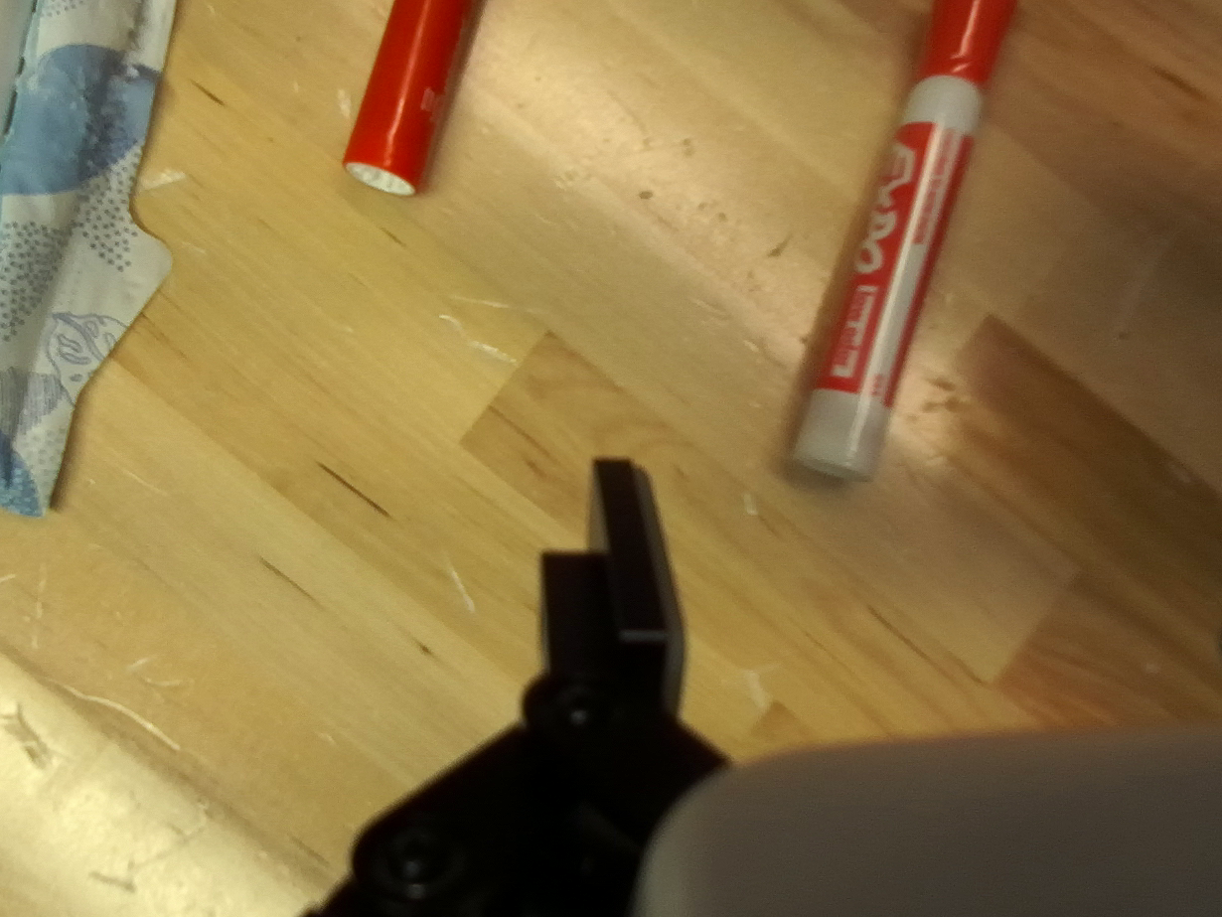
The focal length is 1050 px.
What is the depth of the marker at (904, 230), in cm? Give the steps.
True size ≈ 1.6 cm
Edge pixels: (870, 220), (942, 243)
Size in pixels = √((942 - 870)² + (243 - 220)²) = 76 px
Distance from the camera = focal length × true size / size in pixels = 1050 × 1.6 / 76 = 22.1 cm
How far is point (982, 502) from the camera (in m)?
0.252
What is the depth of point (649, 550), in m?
0.121
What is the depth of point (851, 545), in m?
0.251
